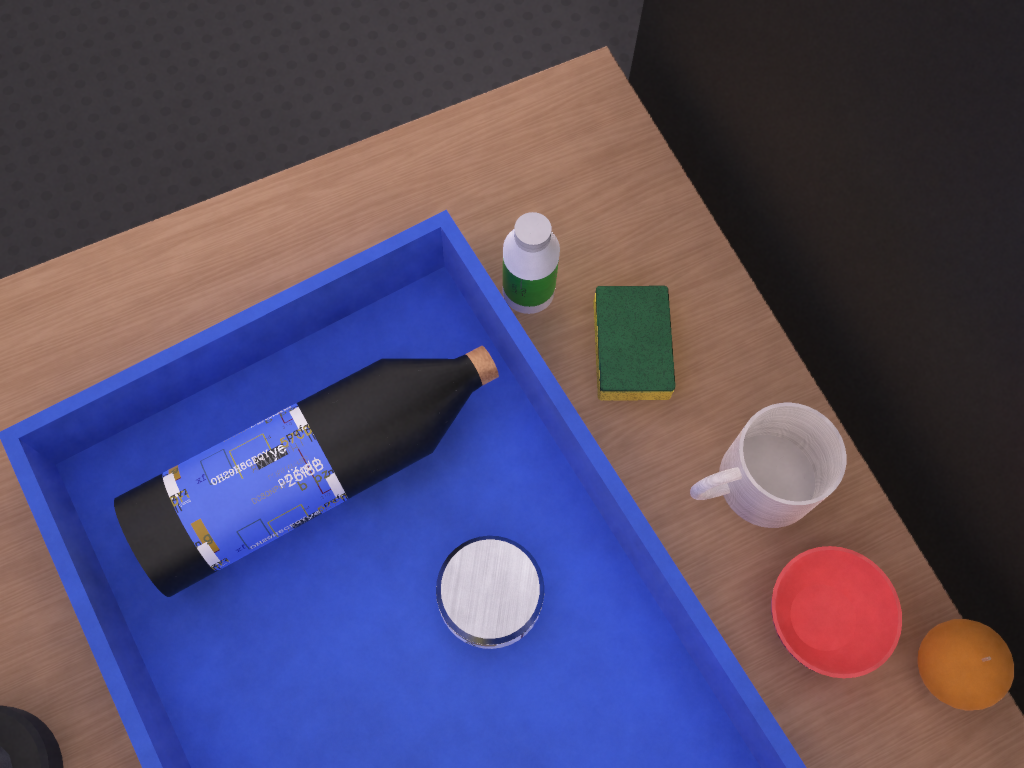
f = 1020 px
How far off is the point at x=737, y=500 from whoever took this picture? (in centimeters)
83.5 centimeters
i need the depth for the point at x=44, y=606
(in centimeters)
82.0 centimeters
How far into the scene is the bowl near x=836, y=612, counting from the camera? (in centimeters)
82.5 centimeters
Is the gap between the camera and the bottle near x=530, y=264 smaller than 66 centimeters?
no
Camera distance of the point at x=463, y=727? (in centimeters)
78.9 centimeters
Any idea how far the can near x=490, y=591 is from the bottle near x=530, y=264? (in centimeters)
26.7 centimeters
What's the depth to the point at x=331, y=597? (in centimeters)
82.3 centimeters
